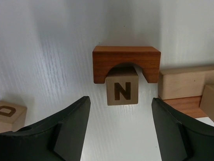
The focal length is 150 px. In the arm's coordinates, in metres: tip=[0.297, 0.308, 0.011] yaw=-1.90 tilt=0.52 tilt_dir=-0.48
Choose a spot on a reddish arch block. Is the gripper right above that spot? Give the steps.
Reddish arch block: at (126, 56)
Going straight down, the gripper lands at: (119, 101)
Offset right in the image ≈ 0.007 m
Offset up in the image ≈ 0.045 m
Image right, in the arm's axes = (cos(yaw), sin(yaw)) = (cos(-1.90), sin(-1.90)) = (-0.323, -0.946)
Image up, in the arm's axes = (-sin(yaw), cos(yaw)) = (0.946, -0.323)
Move = offset right * image right + offset up * image up = 0.007 * (-0.323, -0.946) + 0.045 * (0.946, -0.323) = (0.040, -0.021) m
Target = tip + move = (0.297, 0.308) + (0.040, -0.021) = (0.337, 0.287) m
Distance to move = sqrt(0.040^2 + (-0.021)^2) = 0.045 m
Lined up (within 0.02 m)? 0.045 >= 0.02, so no
